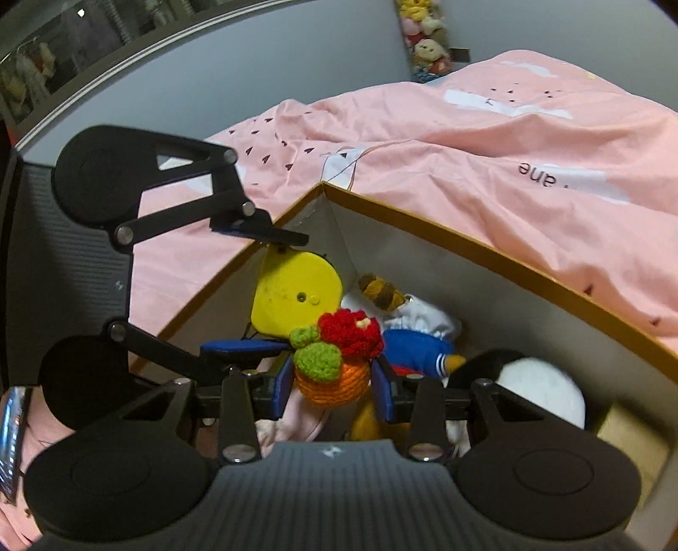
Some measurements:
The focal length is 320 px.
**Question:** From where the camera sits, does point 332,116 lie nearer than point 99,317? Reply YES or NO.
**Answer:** NO.

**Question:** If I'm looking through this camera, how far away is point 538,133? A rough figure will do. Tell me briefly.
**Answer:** The photo places point 538,133 at a depth of 31cm.

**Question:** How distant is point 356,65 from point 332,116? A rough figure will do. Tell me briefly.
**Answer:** The Euclidean distance from point 332,116 to point 356,65 measures 133cm.

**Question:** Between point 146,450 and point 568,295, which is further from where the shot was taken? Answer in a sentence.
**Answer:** When point 568,295 and point 146,450 are compared by camera distance, the farther is point 568,295.

